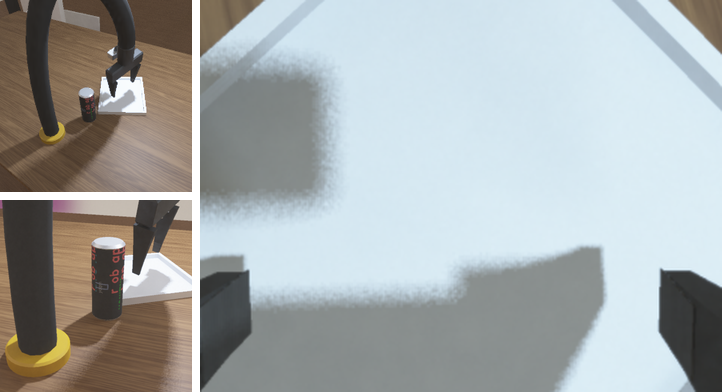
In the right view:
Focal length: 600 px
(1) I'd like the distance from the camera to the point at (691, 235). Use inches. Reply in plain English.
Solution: It's 7.8in away.
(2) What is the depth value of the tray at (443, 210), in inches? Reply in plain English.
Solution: The tray at (443, 210) sits about 7.4in away.
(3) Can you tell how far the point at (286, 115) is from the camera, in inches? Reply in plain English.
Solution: About 7.2in from the camera.
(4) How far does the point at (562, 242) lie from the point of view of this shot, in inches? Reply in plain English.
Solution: Roughly 7.6in.
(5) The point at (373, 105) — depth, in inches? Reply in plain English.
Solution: About 7.3in from the camera.
